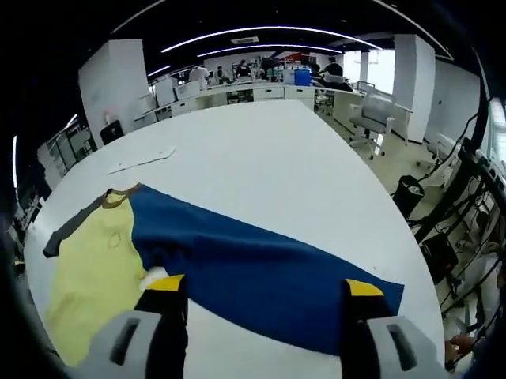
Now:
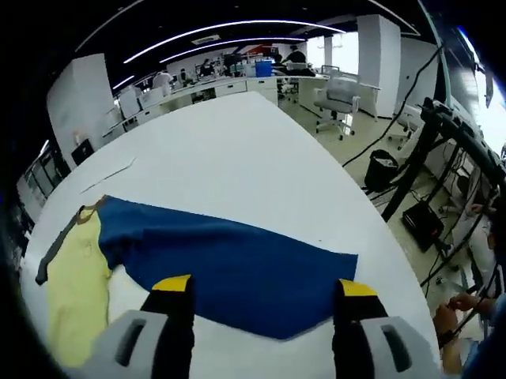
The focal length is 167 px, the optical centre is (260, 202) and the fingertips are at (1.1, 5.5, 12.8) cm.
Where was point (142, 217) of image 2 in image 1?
[189, 219]
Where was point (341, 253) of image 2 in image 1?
[386, 281]
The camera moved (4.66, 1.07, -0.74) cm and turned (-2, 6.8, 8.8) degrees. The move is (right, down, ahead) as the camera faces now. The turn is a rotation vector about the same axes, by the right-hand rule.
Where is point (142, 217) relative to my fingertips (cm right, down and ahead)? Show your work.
Same point in image 1: (189, 219)
Lens distortion: too large to triangulate
Estimated depth ≈ 20.2 cm
Right of the camera ≈ -17.5 cm
Down from the camera ≈ 2.2 cm
From the fingertips = (right, down, depth) - fingertips = (-17.5, 2.2, 20.2) - (1.1, 5.5, 12.8) = (-18.6, -3.3, 7.4) cm
Would the fingertips close on that exact spot? no
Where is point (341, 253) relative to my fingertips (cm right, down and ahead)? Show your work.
Same point in image 1: (386, 281)
Lens distortion: too large to triangulate
Estimated depth ≈ 14.3 cm
Right of the camera ≈ 7.7 cm
Down from the camera ≈ 4.9 cm
From the fingertips = (right, down, depth) - fingertips = (7.7, 4.9, 14.3) - (1.1, 5.5, 12.8) = (6.6, -0.6, 1.5) cm
Would the fingertips close on that exact spot? no
